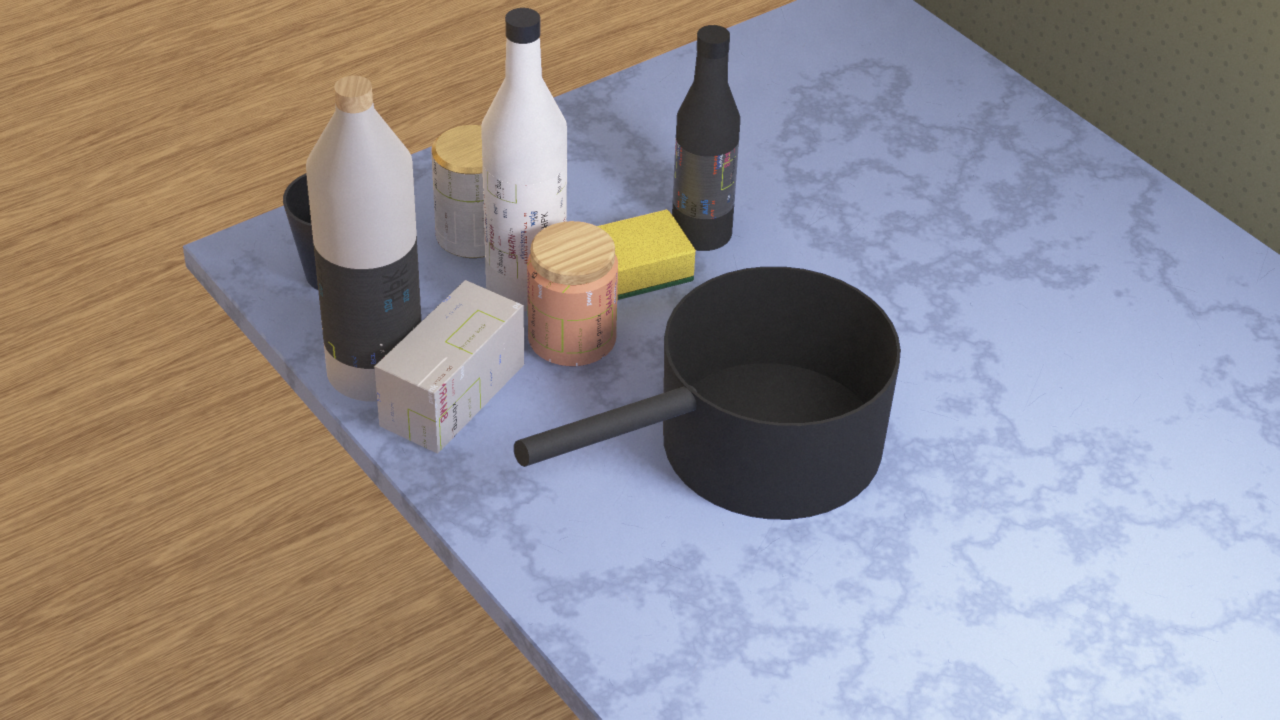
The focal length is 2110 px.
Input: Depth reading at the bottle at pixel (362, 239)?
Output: 5.8 ft.
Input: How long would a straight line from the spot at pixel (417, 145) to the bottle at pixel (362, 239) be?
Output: 6.1 ft.
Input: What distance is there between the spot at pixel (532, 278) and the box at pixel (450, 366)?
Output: 0.4 ft.
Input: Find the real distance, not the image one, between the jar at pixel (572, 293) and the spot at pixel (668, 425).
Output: 0.5 ft.
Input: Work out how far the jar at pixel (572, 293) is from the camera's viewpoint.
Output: 6.1 ft.
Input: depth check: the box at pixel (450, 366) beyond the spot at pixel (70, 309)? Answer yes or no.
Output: No.
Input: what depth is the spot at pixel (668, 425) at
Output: 5.9 ft.
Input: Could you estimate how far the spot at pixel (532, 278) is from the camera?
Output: 6.1 ft.
